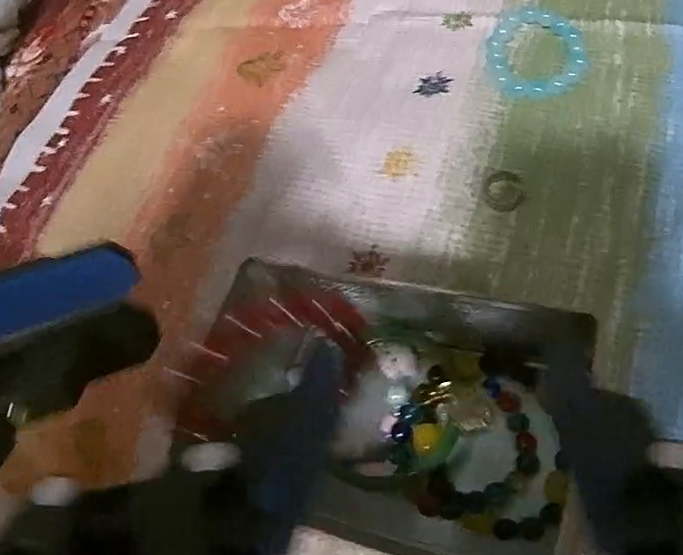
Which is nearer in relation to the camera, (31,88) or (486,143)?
(486,143)

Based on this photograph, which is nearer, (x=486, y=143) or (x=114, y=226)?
(x=486, y=143)

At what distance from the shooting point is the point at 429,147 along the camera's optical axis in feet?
0.94

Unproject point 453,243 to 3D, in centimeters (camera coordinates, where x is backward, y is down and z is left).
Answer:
(-26.3, -1.7, -5.5)

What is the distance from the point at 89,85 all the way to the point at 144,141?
14.4 cm

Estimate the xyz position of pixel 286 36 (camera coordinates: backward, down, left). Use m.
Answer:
(-0.377, -0.176, 0.046)

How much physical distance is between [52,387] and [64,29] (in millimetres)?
609

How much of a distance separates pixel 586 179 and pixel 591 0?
0.14 m

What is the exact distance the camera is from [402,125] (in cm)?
30.1

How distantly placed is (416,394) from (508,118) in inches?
6.13

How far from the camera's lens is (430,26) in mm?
326

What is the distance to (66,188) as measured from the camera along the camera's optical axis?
16.00 inches

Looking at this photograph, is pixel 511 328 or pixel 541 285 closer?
pixel 511 328

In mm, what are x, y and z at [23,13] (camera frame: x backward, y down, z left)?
(-622, -353, 481)

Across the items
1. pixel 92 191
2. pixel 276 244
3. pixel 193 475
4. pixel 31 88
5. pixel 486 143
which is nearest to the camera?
pixel 193 475

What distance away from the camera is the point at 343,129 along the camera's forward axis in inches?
12.47

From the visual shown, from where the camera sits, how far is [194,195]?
1.114ft

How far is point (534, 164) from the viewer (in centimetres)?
26.0

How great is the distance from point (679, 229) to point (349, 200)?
0.17m

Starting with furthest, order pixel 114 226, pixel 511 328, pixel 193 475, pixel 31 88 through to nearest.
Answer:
1. pixel 31 88
2. pixel 114 226
3. pixel 511 328
4. pixel 193 475

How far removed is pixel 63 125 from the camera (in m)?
0.45

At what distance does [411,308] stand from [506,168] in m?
0.10

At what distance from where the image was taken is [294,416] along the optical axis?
3.87 inches
